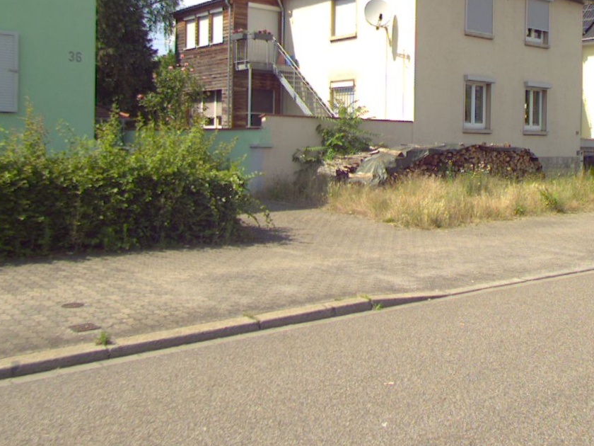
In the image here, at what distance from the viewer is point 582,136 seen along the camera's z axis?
3033cm

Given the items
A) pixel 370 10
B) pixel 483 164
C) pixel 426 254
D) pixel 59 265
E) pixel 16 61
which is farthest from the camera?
pixel 370 10

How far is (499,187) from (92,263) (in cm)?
994

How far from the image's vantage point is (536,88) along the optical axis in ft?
79.8

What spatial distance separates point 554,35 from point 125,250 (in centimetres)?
1999

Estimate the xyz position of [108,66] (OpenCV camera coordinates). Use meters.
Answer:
(-7.29, -5.86, 27.45)

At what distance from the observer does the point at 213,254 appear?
9.22 metres

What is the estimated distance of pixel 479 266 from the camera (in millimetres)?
9006

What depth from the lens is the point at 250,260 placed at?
886 cm

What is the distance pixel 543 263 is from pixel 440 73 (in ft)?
42.0

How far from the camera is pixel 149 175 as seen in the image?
32.3ft

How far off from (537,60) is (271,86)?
9.63 m

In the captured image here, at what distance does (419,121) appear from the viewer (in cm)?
2066

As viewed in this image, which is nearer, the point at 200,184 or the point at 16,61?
the point at 200,184

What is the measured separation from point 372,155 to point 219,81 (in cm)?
1050

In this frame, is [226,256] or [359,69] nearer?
[226,256]

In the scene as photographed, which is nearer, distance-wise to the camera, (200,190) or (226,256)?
(226,256)

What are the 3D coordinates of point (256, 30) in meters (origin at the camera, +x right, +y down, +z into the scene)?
(-1.38, -6.39, 23.83)

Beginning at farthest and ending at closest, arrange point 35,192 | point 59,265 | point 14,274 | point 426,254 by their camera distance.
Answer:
point 426,254
point 35,192
point 59,265
point 14,274

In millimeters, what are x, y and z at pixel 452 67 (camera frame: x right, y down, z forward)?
(4878, -4657, 21300)

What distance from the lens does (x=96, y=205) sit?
372 inches

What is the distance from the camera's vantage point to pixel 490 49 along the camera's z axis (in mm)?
22245

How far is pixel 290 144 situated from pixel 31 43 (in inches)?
261
